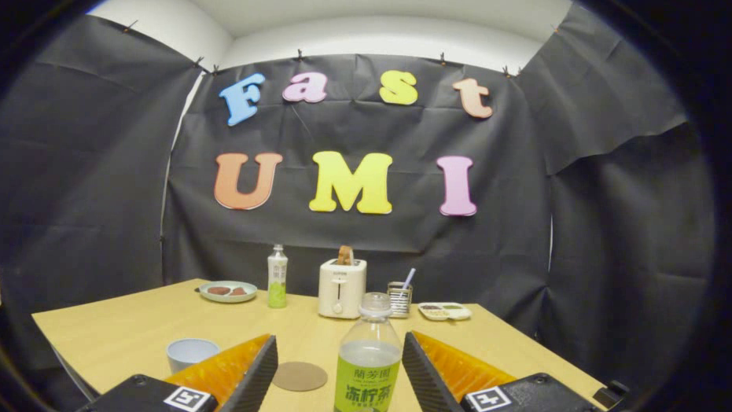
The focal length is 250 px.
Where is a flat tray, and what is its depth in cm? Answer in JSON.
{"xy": [444, 310], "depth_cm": 66.3}
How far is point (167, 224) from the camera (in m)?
1.03
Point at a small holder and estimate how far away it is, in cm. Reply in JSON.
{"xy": [399, 299], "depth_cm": 65.3}
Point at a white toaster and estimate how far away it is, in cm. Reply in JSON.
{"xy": [341, 288], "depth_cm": 64.8}
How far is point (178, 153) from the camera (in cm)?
104.2
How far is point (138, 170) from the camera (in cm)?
86.2
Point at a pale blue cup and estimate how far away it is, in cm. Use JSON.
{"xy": [191, 354], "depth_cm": 24.4}
